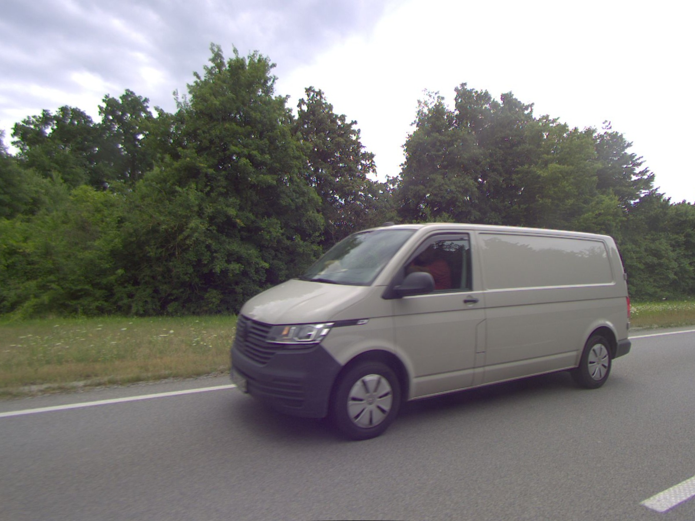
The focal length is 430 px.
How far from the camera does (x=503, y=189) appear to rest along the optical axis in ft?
86.8

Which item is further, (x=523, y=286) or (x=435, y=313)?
(x=523, y=286)

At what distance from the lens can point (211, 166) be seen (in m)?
17.3

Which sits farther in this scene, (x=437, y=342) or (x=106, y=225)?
(x=106, y=225)

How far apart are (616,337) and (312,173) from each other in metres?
18.1

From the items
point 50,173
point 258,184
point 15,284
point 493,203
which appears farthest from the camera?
point 50,173

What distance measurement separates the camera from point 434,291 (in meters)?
4.33

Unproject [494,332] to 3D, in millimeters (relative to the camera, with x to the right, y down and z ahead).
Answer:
(1526, 722, 4388)

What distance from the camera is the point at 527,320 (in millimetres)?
4619

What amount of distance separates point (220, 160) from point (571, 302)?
17176 millimetres

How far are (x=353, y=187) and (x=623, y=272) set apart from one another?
16.2 meters

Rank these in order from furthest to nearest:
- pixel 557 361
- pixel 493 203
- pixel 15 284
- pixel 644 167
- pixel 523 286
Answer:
pixel 644 167, pixel 493 203, pixel 15 284, pixel 557 361, pixel 523 286

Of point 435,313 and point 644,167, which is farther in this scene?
point 644,167

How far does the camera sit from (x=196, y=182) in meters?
16.1

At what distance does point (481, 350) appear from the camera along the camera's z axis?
14.4ft

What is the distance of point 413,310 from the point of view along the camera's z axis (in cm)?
414

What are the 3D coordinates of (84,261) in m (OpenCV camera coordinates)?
(-9.37, 0.03, 15.60)

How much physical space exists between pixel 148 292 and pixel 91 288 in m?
1.90

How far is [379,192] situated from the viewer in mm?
22903

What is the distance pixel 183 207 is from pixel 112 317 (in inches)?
166

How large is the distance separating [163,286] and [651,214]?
35.7 m

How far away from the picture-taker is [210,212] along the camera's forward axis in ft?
52.6

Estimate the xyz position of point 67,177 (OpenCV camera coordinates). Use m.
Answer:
(-35.05, -9.94, 54.86)
